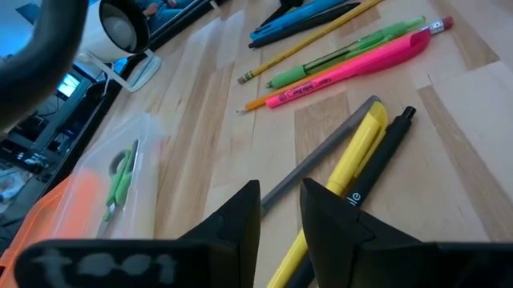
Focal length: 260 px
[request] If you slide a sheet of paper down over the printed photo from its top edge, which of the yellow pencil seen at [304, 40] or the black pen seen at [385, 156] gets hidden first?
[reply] The yellow pencil
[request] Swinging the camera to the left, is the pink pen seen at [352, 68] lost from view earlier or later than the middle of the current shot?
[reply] Earlier
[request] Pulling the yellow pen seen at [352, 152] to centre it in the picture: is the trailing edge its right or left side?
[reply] Right
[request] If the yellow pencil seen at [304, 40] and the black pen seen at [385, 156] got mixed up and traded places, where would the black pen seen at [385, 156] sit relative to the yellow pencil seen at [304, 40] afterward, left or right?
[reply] Left
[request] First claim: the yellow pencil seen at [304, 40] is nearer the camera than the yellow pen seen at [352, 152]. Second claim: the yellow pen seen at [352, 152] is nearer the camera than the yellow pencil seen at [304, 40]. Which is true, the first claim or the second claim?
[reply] The second claim
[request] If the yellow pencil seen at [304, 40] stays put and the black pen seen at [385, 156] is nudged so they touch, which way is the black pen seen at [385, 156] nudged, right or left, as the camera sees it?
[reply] Left
